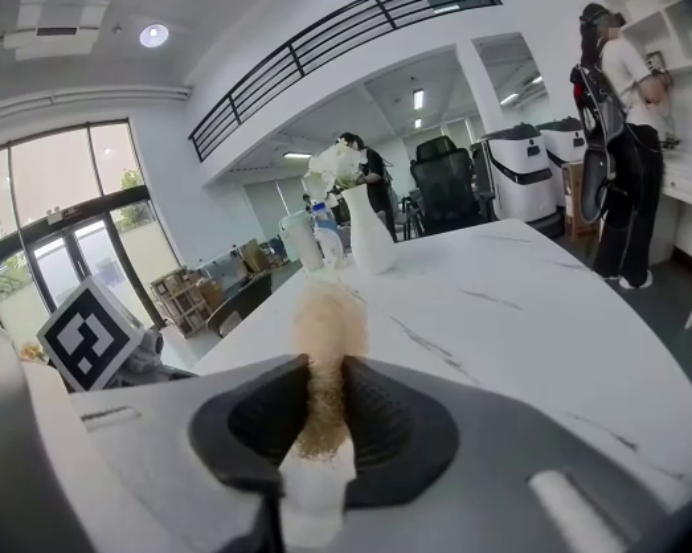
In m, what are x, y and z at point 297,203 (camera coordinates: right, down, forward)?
(-1.394, -2.105, 5.360)

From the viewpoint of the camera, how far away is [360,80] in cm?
198.7

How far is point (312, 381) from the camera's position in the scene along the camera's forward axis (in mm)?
101

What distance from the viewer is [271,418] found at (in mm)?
74

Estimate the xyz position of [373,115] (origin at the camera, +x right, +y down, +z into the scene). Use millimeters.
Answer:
(646, -3340, 3418)

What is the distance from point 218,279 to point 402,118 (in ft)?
17.987

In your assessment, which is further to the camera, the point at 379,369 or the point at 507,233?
the point at 507,233

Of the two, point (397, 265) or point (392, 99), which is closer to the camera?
point (397, 265)

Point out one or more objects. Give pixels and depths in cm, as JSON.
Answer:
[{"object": "sponge", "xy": [330, 316], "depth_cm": 10.3}]

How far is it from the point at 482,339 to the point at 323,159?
0.403m

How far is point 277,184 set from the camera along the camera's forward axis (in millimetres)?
5157

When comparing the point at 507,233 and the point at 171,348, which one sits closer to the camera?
the point at 507,233

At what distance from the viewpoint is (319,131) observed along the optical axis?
3604mm

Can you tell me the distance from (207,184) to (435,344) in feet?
16.508

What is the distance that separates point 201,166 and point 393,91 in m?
4.177

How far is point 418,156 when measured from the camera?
1549mm

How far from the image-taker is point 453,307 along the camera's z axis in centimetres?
27.8

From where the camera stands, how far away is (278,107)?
238.6 cm
